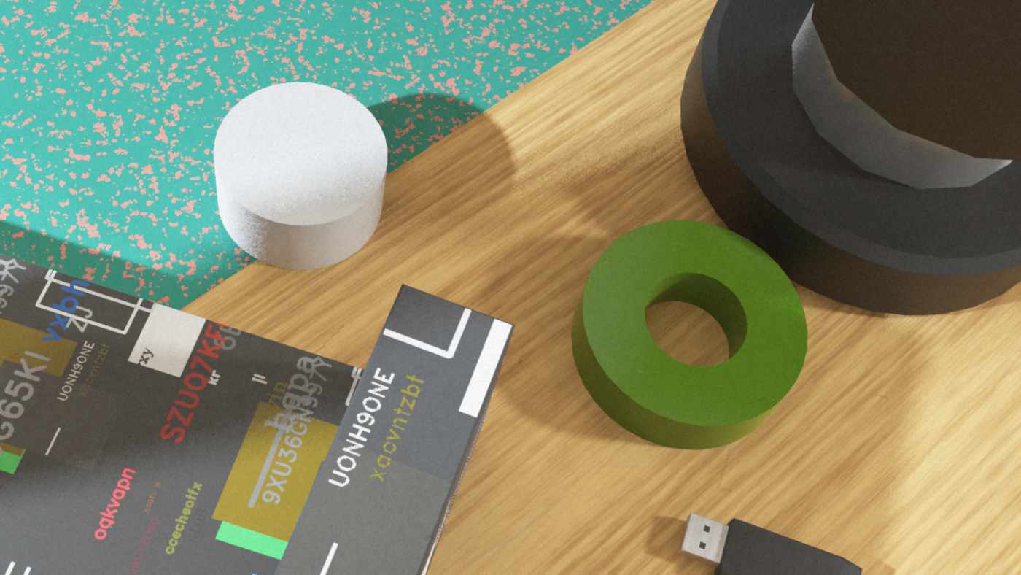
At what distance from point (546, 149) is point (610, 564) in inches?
5.63

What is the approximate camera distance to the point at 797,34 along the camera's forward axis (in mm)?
434

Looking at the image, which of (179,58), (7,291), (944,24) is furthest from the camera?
(179,58)

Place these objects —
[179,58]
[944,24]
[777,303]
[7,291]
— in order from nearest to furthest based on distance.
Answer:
[944,24], [7,291], [777,303], [179,58]

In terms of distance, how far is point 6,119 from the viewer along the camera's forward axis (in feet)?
1.388

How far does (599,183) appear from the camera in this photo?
1.457ft

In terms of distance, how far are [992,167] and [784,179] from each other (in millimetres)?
67

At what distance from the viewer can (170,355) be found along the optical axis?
369 mm

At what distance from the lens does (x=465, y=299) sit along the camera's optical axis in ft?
1.365

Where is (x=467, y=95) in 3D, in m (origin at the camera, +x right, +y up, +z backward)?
(-0.015, 0.065, -0.454)

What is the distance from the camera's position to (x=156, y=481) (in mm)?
351

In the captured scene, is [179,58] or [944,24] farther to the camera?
[179,58]

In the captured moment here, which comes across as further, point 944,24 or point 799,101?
point 799,101

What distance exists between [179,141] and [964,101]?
0.787 ft

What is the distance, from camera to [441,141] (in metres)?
0.443

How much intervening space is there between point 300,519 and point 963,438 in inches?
8.90

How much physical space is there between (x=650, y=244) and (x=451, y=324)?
109 mm

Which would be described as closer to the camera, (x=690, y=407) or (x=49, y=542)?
(x=49, y=542)

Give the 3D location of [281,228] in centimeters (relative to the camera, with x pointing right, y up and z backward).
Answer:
(-6.7, 1.8, -39.1)

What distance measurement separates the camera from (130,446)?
0.355m

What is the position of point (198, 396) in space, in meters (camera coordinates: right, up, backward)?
(-0.086, -0.030, -0.364)

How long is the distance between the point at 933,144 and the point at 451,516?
0.182m

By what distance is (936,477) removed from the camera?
410mm
